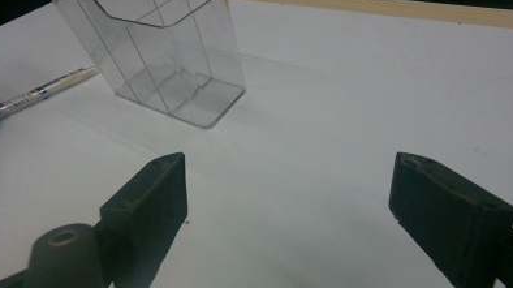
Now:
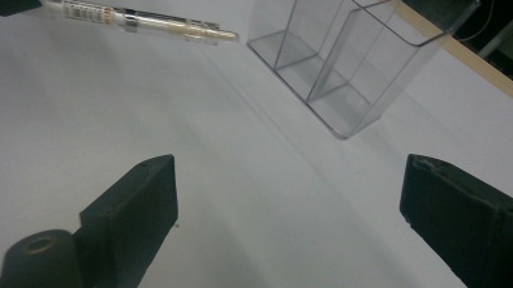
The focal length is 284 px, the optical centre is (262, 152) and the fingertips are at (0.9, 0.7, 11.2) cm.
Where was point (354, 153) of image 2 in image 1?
[223, 134]
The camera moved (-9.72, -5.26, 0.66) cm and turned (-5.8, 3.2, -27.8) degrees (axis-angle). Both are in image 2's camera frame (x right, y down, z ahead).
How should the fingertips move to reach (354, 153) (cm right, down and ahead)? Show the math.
Match in image 1: (223, 134)
Lens distortion: small
Corrected for the turn = (223, 134) rotated by (5.8, -3.2, 27.8) degrees = (227, 85)
Parallax in x = 227 - 354 = -127 px
Pixels from centre = 227 - 262 = -35 px
Depth = (focal length · move right - pixels from centre · move ahead) / parallax = (284 · (-9.72) - (-35) · 0.66) / (-127) = (-2760.48 - (-23.1)) / (-127) = -2737.38 / (-127) = 21.6 cm
Right of the camera = (x - centre x) · depth / focal length = (354 - 262) · 21.6 / 284 = 7.0 cm
Down from the camera = (y - centre y) · depth / focal length = (153 - 152) · 21.6 / 284 = 0.1 cm
Offset = (right, down, depth) - fingertips = (7.0, 0.1, 21.6) - (0.9, 0.7, 11.2) = (6.1, -0.6, 10.4) cm
Between the fingers? no
